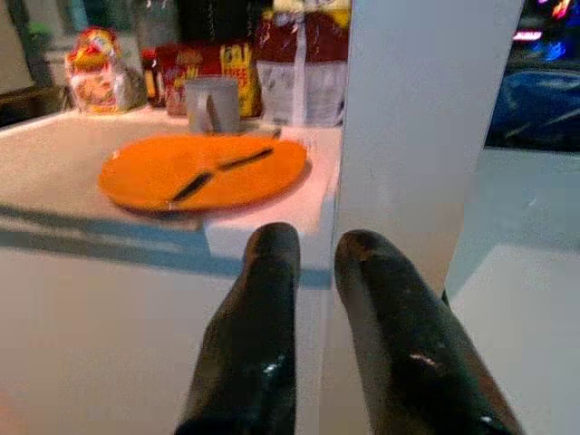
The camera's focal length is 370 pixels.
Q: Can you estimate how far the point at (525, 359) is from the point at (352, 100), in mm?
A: The 3D distance between the point at (352, 100) and the point at (525, 359) comes to 249 mm.
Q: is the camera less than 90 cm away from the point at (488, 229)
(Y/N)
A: Y.
